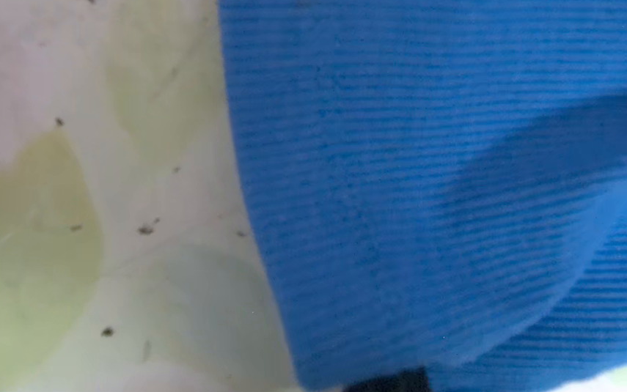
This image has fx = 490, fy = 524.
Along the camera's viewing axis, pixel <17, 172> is 90mm out.
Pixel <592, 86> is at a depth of 75mm.
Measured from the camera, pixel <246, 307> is 102mm away.
